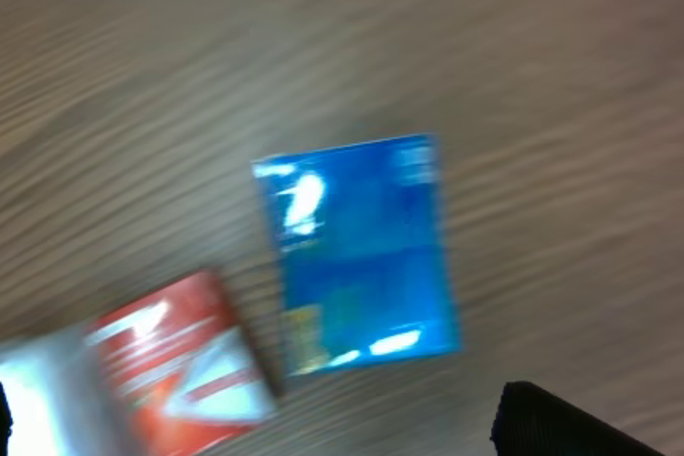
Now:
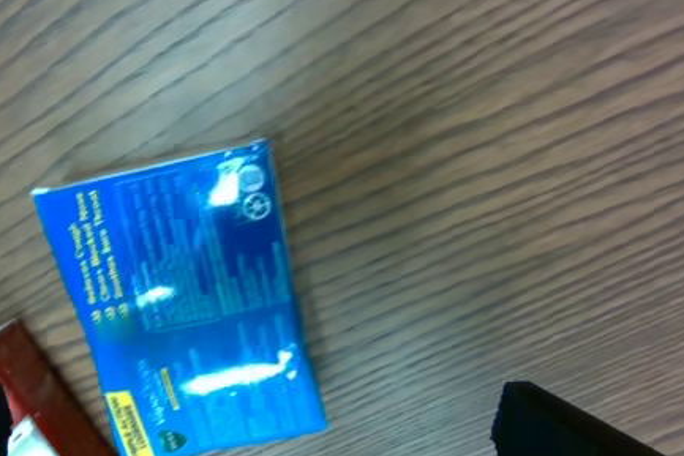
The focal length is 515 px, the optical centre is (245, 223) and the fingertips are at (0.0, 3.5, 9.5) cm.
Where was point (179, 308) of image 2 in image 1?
[361, 243]
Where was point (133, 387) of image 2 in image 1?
[321, 301]
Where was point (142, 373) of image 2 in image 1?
[327, 292]
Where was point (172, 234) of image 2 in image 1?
[362, 189]
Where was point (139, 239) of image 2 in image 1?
[336, 195]
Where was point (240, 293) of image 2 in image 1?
[407, 235]
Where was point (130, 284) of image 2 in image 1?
[325, 224]
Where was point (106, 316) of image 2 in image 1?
[303, 246]
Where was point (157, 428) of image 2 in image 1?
[331, 338]
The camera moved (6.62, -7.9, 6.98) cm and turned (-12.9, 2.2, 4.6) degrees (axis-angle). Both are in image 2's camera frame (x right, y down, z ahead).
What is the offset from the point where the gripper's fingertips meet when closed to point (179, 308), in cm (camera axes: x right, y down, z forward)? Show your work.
Same point in image 1: (361, 243)
Lens distortion: small
Without the rotation = (361, 243) rotated by (12.9, -2.2, -4.6) degrees = (339, 118)
Parallax in y = 118 - 308 = -190 px
Pixels from centre = 118 - 223 = -105 px
Depth = (focal length · move down - pixels from centre · move ahead) / parallax = (515 · (-7.9) - (-105) · 6.98) / (-190) = (-4068.5 - (-732.9)) / (-190) = -3335.6 / (-190) = 17.6 cm
Right of the camera = (x - centre x) · depth / focal length = (179 - 245) · 17.6 / 515 = -2.3 cm
Down from the camera = (y - centre y) · depth / focal length = (308 - 223) · 17.6 / 515 = 2.9 cm
From the fingertips = (right, down, depth) - fingertips = (-2.3, 2.9, 17.6) - (0.0, 3.5, 9.5) = (-2.3, -0.6, 8.1) cm
Between the fingers? no
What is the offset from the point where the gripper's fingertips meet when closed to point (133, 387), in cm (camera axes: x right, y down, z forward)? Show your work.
Same point in image 1: (321, 301)
Lens distortion: small
Without the rotation = (321, 301) rotated by (12.9, -2.2, -4.6) degrees = (302, 179)
Parallax in y = 179 - 387 = -208 px
Pixels from centre = 179 - 223 = -44 px
Depth = (focal length · move down - pixels from centre · move ahead) / parallax = (515 · (-7.9) - (-44) · 6.98) / (-208) = (-4068.5 - (-307.12)) / (-208) = -3761.38 / (-208) = 18.1 cm
Right of the camera = (x - centre x) · depth / focal length = (133 - 245) · 18.1 / 515 = -3.9 cm
Down from the camera = (y - centre y) · depth / focal length = (387 - 223) · 18.1 / 515 = 5.8 cm
From the fingertips = (right, down, depth) - fingertips = (-3.9, 5.8, 18.1) - (0.0, 3.5, 9.5) = (-3.9, 2.3, 8.6) cm
Between the fingers? no
